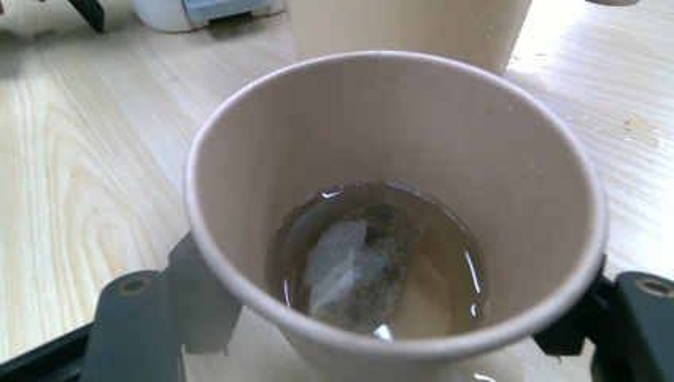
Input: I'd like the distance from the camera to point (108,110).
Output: around 22.9 centimeters
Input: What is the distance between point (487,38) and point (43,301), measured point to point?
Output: around 22.4 centimeters
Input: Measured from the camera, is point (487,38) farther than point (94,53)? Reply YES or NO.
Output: NO
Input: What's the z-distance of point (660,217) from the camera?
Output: around 14.9 centimeters
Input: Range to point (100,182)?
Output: around 18.1 centimeters
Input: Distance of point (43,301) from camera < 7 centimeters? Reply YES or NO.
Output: NO
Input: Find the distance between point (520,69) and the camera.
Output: around 23.8 centimeters
